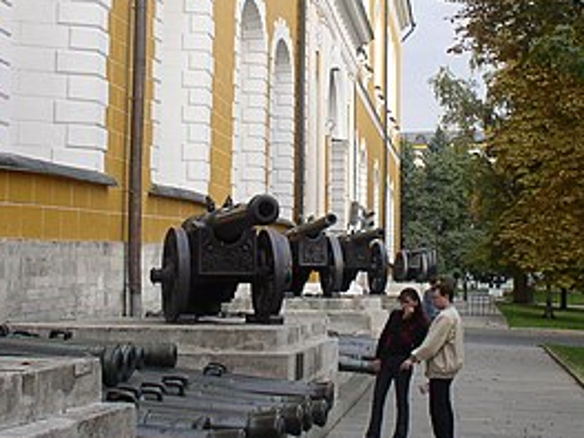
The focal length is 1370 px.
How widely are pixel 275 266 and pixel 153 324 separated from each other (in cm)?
115

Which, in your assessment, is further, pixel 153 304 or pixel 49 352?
pixel 153 304

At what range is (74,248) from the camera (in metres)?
11.8

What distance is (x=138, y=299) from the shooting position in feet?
43.6

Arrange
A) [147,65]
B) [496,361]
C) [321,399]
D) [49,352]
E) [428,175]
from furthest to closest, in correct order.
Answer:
[428,175] > [496,361] > [147,65] > [321,399] > [49,352]

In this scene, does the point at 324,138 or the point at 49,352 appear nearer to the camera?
the point at 49,352

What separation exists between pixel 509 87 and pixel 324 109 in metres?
4.71

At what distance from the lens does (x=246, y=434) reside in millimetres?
5779

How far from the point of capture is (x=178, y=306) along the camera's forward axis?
1032cm

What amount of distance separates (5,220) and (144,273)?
3981mm

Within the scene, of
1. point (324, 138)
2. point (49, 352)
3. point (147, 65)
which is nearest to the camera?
point (49, 352)

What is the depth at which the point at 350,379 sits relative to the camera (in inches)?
616

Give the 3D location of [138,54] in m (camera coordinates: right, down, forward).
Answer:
(-1.50, -1.61, 13.27)

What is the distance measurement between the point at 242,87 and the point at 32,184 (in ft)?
35.4

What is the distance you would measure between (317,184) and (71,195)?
17.0 metres

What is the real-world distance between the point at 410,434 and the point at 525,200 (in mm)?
14618

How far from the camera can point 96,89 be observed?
12.5m

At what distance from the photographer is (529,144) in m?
25.8

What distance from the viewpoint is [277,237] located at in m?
11.2

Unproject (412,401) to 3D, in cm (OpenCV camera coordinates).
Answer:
(140, 211, 1601)

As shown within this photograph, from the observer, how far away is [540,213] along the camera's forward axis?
25.8 metres

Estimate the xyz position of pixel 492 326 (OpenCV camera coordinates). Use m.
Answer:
(6.25, 3.34, 42.96)

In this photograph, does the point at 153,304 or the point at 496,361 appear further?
the point at 496,361
